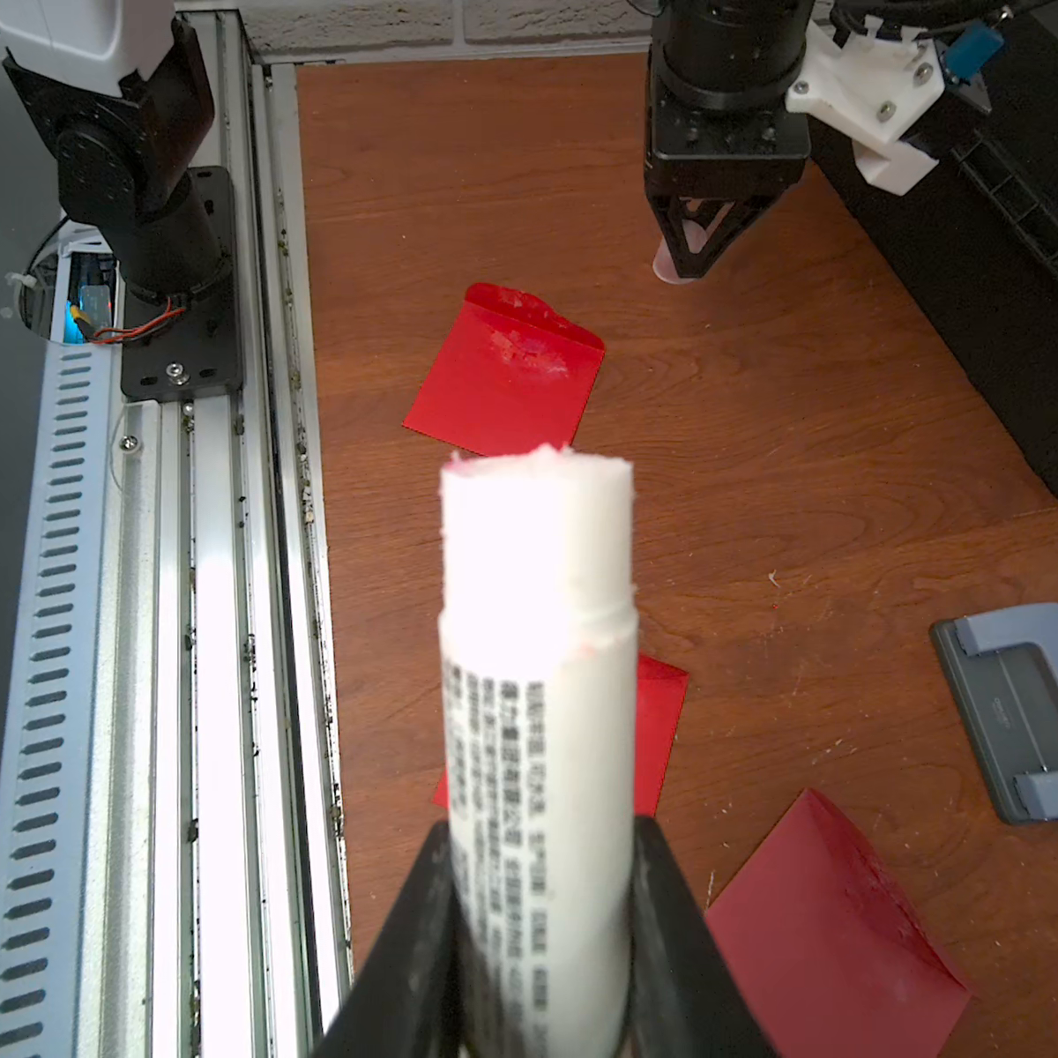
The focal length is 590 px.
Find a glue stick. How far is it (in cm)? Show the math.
Location: (540, 619)
Edge pixels: (446, 751), (633, 751)
Size in pixels = 633 - 446 = 187 px
Physical size ≈ 2.0 cm
Depth = focal length × physical size / size in pixels = 590 × 2.0 / 187 = 6.3 cm
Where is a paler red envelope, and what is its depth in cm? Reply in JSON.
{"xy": [846, 982], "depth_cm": 28.5}
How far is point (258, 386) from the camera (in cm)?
38.8
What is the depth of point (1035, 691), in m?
0.332
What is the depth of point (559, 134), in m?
0.511
